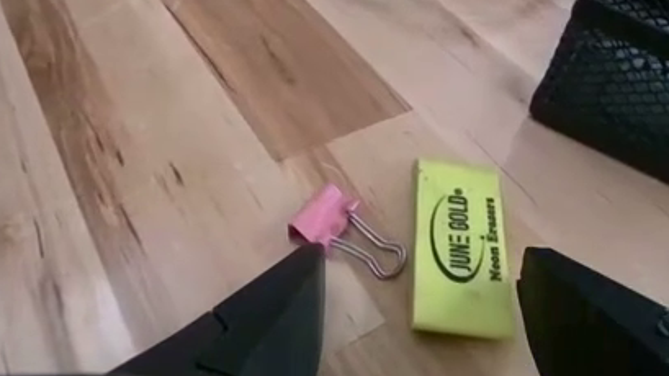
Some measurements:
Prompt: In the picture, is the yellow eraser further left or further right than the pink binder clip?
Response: Right

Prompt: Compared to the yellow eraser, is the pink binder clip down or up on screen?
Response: Up

